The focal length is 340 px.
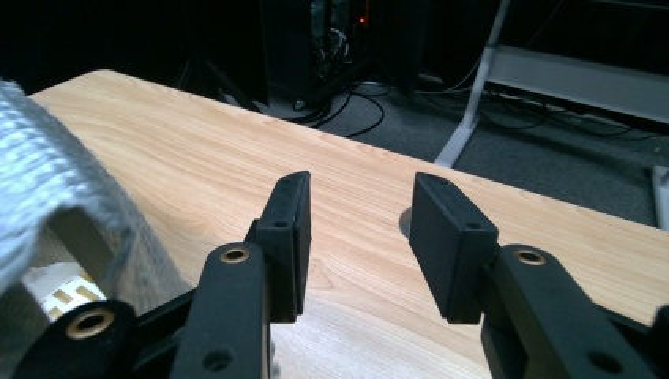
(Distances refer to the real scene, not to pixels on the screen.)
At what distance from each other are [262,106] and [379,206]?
1482mm

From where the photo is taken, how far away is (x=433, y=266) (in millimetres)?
94

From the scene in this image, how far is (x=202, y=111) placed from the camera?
42.9 centimetres

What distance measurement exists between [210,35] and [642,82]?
5.086 feet

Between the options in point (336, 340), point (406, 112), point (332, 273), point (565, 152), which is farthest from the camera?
point (406, 112)

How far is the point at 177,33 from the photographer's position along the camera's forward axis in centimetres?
135.9

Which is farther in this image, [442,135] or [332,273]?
[442,135]

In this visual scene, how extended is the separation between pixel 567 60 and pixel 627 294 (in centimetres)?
125.7

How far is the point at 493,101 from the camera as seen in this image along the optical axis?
1703 millimetres

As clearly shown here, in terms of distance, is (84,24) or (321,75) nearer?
(84,24)

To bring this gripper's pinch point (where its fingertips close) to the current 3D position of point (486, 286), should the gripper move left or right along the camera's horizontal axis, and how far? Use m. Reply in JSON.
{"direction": "right", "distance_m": 0.025}

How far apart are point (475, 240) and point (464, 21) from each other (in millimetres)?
1800

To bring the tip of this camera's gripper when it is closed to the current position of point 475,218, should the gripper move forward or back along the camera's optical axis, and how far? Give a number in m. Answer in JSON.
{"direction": "back", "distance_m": 0.031}

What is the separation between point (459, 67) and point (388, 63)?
1.194ft

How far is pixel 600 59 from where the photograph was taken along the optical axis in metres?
1.399

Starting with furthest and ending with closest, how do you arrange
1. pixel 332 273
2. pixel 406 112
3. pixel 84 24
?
pixel 406 112 → pixel 84 24 → pixel 332 273

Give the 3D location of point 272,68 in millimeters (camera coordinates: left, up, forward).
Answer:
(269, 538, 1509)

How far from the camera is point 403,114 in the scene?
1634 mm

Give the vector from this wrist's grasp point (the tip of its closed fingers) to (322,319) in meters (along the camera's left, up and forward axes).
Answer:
(0.016, -0.077, 0.114)

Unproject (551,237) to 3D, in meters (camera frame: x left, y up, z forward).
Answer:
(-0.177, -0.038, 0.276)

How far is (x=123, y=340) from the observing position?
0.178 ft

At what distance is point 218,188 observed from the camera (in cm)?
32.3

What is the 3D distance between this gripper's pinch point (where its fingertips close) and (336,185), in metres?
0.213

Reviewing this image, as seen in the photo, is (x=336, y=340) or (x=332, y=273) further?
(x=332, y=273)

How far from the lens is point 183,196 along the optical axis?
12.38 inches

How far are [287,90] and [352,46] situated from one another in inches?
17.68

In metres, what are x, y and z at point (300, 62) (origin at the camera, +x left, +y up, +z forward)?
(0.138, 0.544, 1.452)
